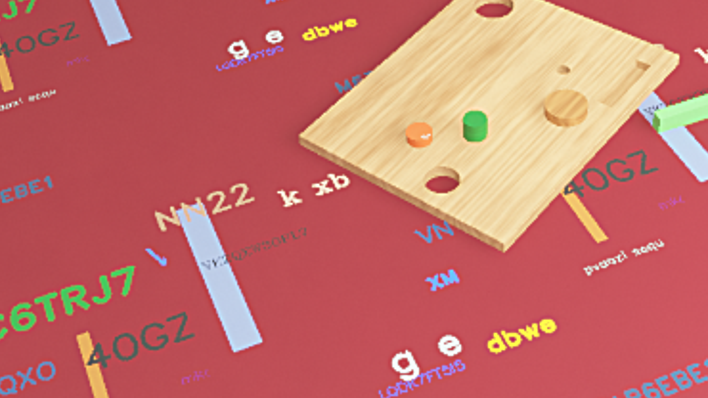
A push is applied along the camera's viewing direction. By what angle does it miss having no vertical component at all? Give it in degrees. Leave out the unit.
46
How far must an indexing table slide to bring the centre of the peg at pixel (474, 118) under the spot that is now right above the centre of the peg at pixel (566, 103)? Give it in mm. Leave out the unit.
65
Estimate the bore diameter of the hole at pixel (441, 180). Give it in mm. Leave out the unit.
24
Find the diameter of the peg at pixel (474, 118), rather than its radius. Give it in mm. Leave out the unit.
17
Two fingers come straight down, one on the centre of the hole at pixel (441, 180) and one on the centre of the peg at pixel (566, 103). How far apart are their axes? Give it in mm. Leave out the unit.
104
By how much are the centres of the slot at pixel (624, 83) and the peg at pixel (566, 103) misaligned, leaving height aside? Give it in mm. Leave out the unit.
51
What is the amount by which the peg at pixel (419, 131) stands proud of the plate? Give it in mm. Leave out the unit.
7
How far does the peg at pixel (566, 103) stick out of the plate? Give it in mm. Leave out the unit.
8
